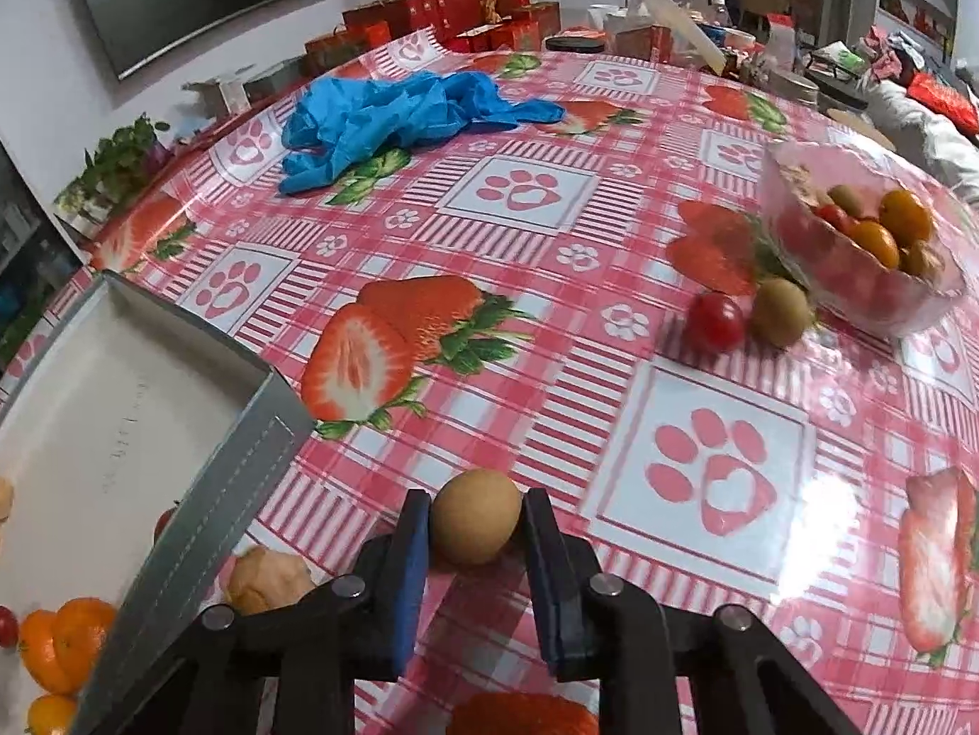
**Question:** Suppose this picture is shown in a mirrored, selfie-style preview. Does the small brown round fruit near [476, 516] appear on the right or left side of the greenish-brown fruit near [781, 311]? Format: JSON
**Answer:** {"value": "right"}

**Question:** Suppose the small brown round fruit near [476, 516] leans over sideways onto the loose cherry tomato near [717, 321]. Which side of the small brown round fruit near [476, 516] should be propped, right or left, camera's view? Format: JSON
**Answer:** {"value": "right"}

